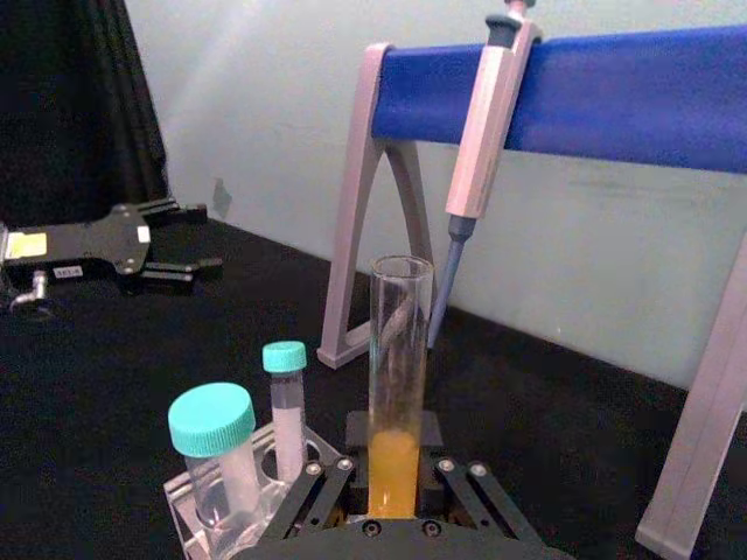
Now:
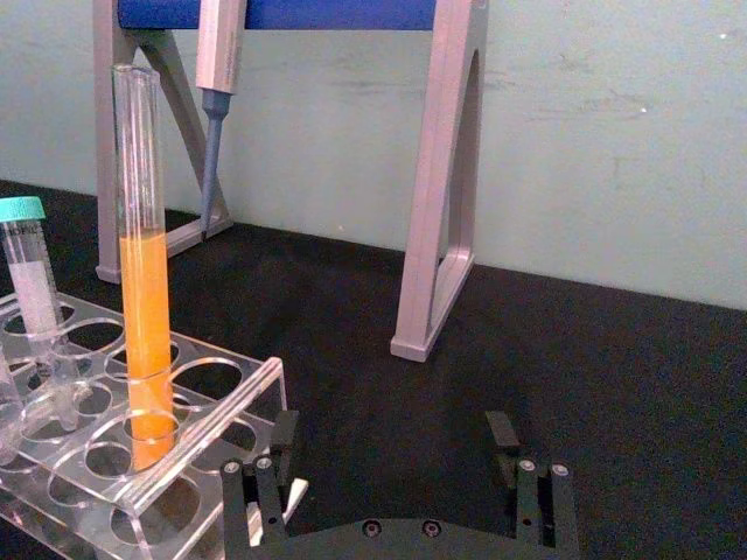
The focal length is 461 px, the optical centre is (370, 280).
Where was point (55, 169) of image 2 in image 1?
[285, 228]
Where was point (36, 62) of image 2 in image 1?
[285, 140]
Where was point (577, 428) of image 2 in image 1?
out of view
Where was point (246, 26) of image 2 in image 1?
[504, 147]
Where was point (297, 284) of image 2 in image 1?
[511, 401]
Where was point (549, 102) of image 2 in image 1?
out of view
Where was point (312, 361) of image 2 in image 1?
[535, 523]
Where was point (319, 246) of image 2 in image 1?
[533, 350]
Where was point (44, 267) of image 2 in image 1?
[300, 412]
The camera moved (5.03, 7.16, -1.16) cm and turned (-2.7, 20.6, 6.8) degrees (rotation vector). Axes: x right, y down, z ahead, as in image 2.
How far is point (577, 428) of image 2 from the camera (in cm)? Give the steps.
Same point in image 1: out of view, so can't triangulate
Depth by eye ~ 26.2 cm
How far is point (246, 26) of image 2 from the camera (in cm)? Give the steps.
Same point in image 1: (504, 147)
Lens distortion: small
With the camera's turn undone = (504, 147) rotated by (2.7, -20.6, -6.8) degrees = (318, 123)
Shift in y = 123 - 26 = 97 px
Pixels from centre = 123 - 280 = -157 px
Depth = (focal length * move down - pixels from centre * move ahead) / shift = (461 * 7.16 - (-157) * (-1.16)) / 97 = (3300.76 - 182.12) / 97 = 3118.64 / 97 = 32.2 cm
